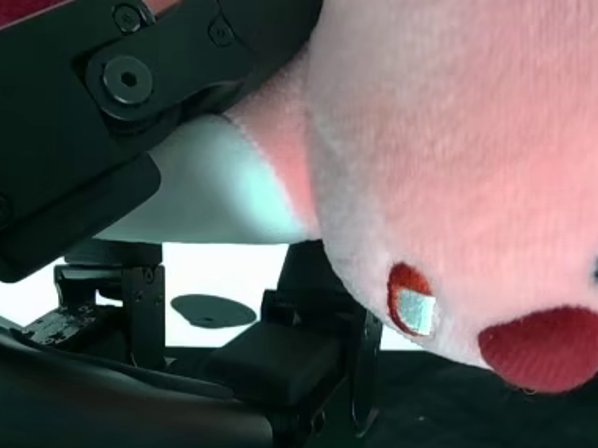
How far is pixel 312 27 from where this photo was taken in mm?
96

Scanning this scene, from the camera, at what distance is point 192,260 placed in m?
0.327

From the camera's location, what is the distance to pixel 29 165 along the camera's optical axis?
72 millimetres

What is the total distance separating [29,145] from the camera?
72 mm

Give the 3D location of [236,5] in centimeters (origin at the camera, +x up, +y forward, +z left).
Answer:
(3.0, 8.6, 0.8)

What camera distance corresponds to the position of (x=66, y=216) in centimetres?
7.7

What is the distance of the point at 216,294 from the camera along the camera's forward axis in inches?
14.49

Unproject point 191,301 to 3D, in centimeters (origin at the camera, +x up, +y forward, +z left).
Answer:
(-4.8, 38.0, 6.6)

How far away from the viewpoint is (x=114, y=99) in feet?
0.252

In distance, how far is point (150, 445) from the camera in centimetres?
6.7

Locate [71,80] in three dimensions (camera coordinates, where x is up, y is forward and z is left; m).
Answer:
(0.017, 0.074, 0.027)

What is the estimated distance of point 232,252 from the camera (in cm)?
31.3
